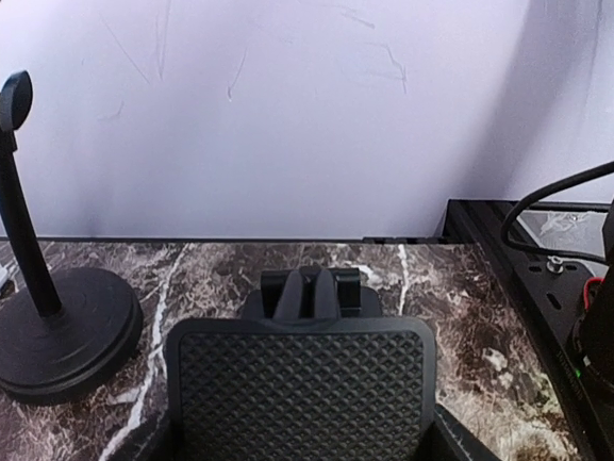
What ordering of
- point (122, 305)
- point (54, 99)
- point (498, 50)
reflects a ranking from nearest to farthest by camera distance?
point (122, 305), point (498, 50), point (54, 99)

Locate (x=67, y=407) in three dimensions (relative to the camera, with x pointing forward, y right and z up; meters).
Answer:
(0.146, -0.124, -0.092)

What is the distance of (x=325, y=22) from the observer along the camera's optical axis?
0.268 m

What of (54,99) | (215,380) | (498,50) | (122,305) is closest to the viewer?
(215,380)

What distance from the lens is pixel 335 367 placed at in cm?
7.1

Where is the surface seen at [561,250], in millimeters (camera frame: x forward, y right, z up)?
(245, 205, -15)

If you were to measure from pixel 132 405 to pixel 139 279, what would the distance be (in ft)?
0.359

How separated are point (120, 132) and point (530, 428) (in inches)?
15.37

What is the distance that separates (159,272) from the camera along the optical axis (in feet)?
0.823

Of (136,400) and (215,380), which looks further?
(136,400)

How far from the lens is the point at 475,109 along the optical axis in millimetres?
298

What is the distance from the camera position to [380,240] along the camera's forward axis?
0.320m

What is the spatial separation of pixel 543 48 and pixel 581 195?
0.594ft

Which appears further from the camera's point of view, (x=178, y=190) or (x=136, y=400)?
(x=178, y=190)

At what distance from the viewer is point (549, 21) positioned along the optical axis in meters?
0.251

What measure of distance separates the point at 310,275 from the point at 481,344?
5.58 inches

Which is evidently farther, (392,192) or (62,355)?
(392,192)

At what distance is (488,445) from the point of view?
0.131 metres

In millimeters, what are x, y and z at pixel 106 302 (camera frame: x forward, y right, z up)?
(195, -121, -44)

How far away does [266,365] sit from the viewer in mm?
70

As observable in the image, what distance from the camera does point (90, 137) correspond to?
1.042 ft

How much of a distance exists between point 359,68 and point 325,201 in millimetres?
128

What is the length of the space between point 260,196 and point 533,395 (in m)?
0.280
